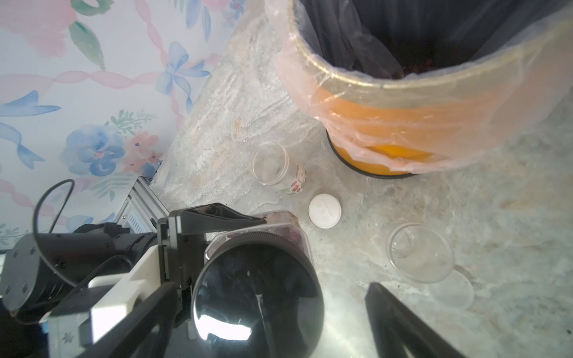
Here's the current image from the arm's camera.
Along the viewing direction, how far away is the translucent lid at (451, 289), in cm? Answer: Roughly 30.8 centimeters
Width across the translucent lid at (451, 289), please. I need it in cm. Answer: Roughly 5.1 centimeters
